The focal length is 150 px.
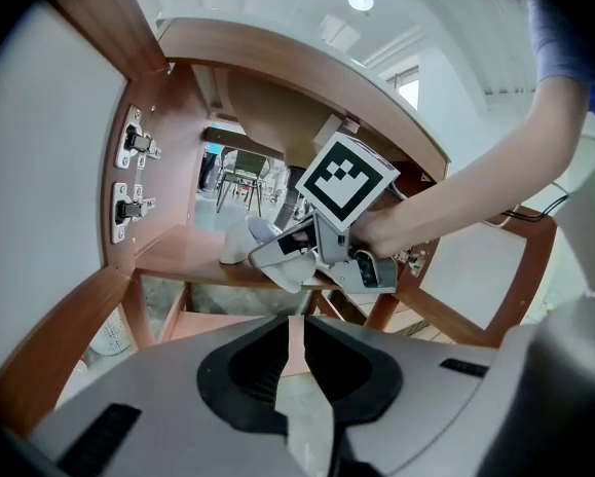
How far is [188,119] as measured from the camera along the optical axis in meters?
0.241

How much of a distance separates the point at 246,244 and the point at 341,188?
0.156 meters

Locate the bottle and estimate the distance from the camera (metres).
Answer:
[242,243], 0.222 metres

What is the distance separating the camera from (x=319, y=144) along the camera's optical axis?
279 mm

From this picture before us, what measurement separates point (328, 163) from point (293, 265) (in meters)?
0.122

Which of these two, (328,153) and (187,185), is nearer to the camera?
(328,153)

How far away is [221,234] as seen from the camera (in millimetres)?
360

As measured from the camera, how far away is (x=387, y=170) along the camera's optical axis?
10.4 centimetres

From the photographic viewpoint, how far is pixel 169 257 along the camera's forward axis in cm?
19.7

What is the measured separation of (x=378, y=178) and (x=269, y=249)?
13.1 centimetres

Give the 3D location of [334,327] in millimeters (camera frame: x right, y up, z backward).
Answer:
(22, -52, -83)

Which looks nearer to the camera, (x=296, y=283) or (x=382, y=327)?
(x=296, y=283)

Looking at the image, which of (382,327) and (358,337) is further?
(382,327)

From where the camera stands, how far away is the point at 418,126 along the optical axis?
0.201m

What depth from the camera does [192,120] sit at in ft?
0.864

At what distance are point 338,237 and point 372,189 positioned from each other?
50 mm

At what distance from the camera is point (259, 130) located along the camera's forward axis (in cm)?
28.8

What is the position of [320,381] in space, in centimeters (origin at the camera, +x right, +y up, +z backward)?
(1.5, -9.1, -7.7)
